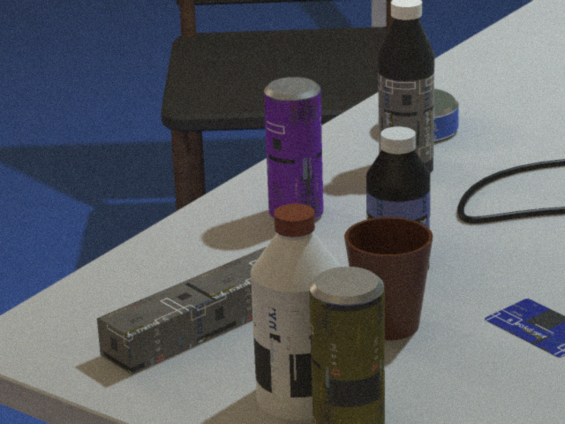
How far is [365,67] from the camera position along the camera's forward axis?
8.854ft

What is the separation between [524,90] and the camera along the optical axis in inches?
70.41

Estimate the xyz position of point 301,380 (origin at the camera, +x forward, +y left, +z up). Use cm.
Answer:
(116.8, -1.4, -12.6)

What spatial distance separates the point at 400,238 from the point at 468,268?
0.117 meters

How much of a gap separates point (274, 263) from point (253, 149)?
7.945 feet

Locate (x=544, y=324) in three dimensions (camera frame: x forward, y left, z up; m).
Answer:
(1.300, -0.219, -0.094)

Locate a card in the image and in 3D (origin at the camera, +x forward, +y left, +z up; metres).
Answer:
[533, 325], at (1.300, -0.210, -0.095)

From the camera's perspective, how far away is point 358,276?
1104 mm

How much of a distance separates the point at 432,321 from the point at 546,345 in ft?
0.332

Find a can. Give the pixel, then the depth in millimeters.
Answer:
[294,143], 1448 millimeters

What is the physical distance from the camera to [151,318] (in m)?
1.260

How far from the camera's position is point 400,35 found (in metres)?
1.523

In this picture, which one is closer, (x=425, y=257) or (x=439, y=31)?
(x=425, y=257)

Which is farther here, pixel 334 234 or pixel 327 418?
pixel 334 234

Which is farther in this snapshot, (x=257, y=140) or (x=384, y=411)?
(x=257, y=140)

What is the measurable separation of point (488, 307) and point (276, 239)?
0.264m

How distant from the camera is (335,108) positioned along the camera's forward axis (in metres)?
2.532

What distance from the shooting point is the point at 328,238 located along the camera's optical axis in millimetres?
1462

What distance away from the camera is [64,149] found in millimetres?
3594
